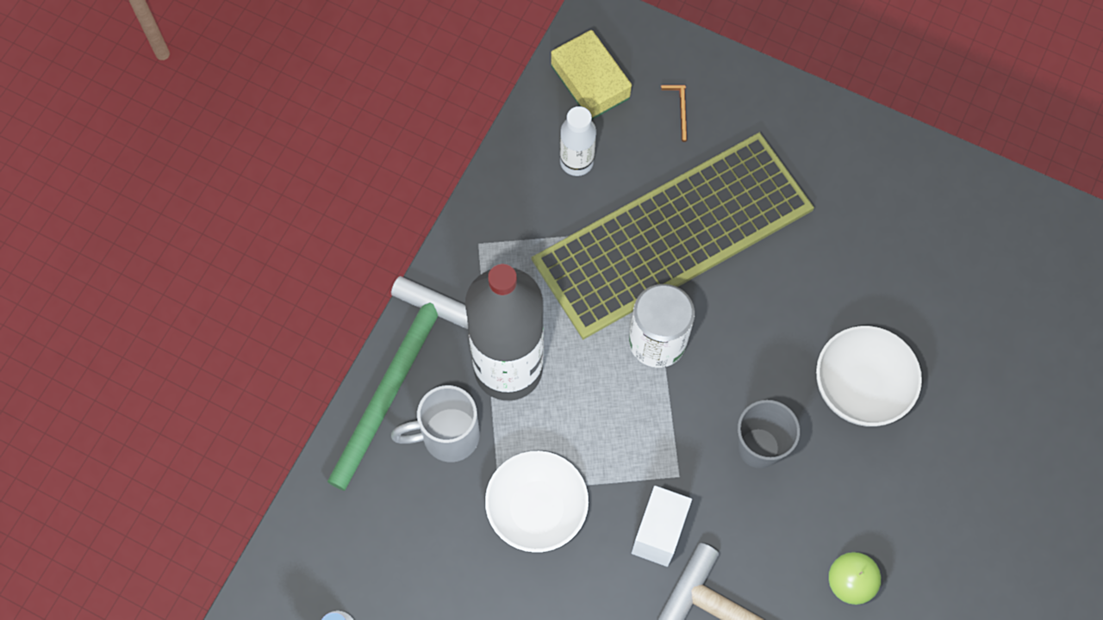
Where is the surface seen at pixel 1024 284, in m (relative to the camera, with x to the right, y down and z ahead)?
(0.618, -0.033, 1.865)

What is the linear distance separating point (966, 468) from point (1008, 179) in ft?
1.350

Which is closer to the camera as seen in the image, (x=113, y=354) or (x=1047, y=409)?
(x=1047, y=409)

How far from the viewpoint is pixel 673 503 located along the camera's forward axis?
1.674 meters

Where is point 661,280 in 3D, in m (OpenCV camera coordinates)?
(0.142, -0.038, 1.845)

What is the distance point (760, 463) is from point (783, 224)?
337 millimetres

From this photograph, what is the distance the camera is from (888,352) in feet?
5.951

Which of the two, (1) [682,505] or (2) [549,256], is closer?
(1) [682,505]

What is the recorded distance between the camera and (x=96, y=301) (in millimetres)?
2714

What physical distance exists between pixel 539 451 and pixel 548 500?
0.211 feet

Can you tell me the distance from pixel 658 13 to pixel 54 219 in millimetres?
1377

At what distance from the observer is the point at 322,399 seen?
2.649 meters

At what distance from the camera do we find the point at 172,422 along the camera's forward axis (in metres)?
2.632

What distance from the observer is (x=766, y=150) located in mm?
1915

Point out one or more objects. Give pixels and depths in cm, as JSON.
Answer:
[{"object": "cup", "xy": [766, 433], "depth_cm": 178.8}, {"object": "sponge", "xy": [590, 74], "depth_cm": 192.8}]

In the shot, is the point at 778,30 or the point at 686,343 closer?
the point at 686,343

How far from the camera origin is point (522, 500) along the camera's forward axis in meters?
1.755

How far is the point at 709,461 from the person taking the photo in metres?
1.779
